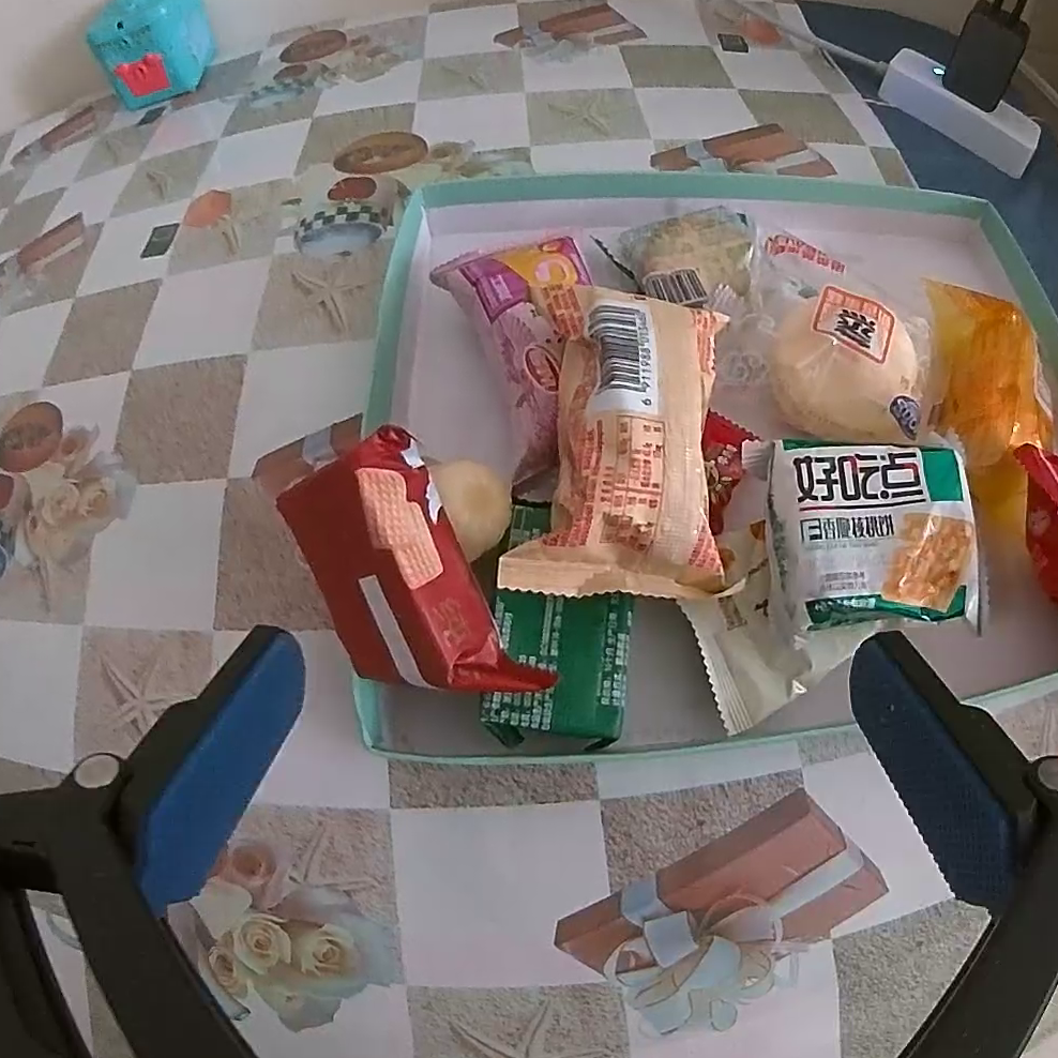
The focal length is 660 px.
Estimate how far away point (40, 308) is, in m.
0.288
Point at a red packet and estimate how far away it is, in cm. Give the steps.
Location: (366, 517)
Edge pixels: (330, 464), (465, 690)
Apparent span = √((465 − 330)² + (690 − 464)²) = 263 px
Physical span ≈ 6.6 cm
Depth = focal length × physical span / apparent span = 660 × 6.6 / 263 = 16.6 cm
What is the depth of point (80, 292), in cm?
29.2
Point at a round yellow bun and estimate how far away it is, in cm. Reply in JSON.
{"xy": [830, 392], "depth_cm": 21.4}
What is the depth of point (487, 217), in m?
0.291
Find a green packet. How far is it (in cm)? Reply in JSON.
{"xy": [580, 638], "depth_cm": 18.4}
